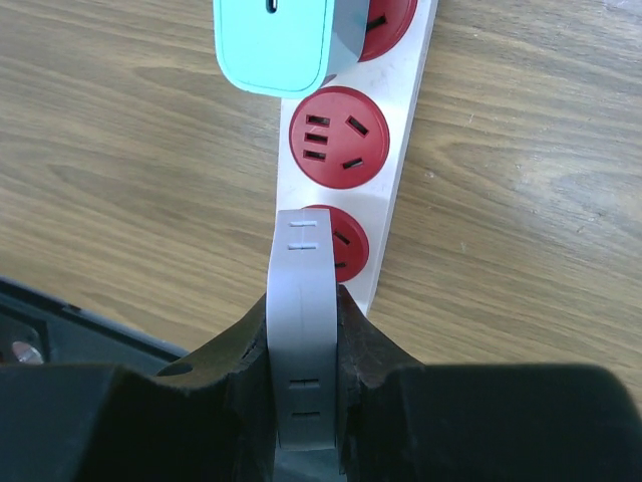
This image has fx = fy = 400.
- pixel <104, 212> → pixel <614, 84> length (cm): 25.3
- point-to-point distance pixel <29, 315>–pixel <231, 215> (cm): 21.7
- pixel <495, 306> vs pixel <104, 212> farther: pixel <104, 212>
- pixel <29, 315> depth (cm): 30.6
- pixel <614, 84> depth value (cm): 13.7
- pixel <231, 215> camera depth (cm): 20.9
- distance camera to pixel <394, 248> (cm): 19.2
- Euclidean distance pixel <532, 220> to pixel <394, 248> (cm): 6.1
